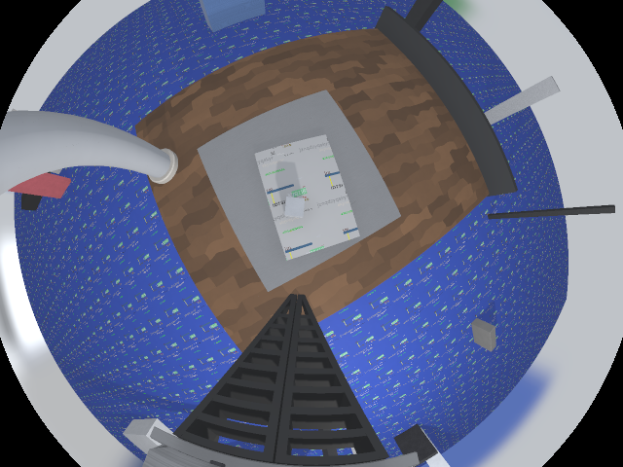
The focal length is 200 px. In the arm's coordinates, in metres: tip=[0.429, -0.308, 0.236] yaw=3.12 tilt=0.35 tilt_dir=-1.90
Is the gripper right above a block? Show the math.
Block: at (294, 206)
Spot straight below the gripper: (292, 253)
Offset right in the picture ≈ 0.001 m
Offset up in the picture ≈ 0.096 m
Picture right, in the arm's axes = (cos(yaw), sin(yaw)) = (cos(3.12), sin(3.12)) = (-1.000, 0.022)
Picture up, in the arm's axes = (-sin(yaw), cos(yaw)) = (-0.022, -1.000)
Move = offset right × picture right + offset up × picture up = 0.001 × (-1.000, 0.022) + 0.096 × (-0.022, -1.000) = (-0.003, -0.096) m
Target = tip + move = (0.429, -0.308) + (-0.003, -0.096) = (0.426, -0.404) m
Length of the move = √((-0.003)² + (-0.096)²) = 0.096 m
Lined up (within 0.02 m)? 0.096 ≥ 0.02, so no
